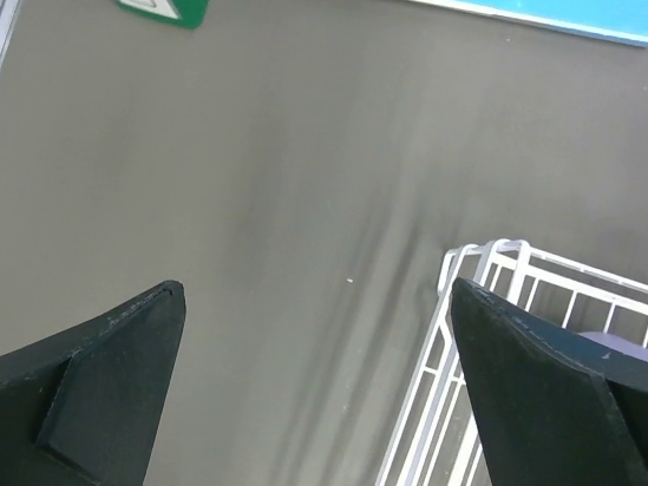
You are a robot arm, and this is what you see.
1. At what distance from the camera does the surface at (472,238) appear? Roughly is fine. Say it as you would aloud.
thirty-five centimetres
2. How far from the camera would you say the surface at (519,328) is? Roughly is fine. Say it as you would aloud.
ten centimetres
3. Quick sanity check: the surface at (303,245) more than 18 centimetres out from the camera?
yes
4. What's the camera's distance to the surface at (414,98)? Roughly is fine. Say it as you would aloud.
thirty-six centimetres
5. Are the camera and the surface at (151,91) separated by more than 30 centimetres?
yes
